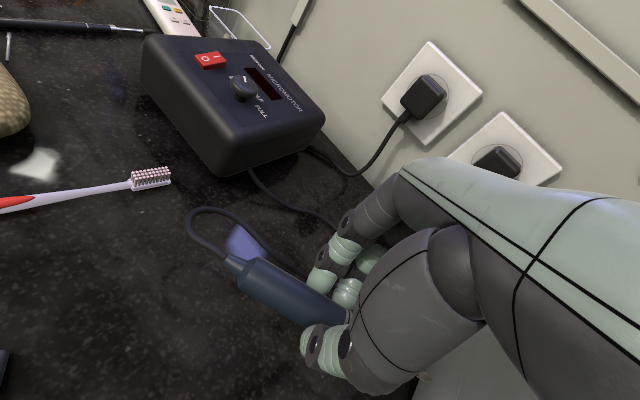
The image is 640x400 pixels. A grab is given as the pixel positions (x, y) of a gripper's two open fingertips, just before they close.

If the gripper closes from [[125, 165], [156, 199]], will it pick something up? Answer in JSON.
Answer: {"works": true}

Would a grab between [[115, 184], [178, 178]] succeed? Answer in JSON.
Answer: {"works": true}

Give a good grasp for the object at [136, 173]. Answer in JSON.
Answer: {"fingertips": [[142, 167], [155, 195]]}

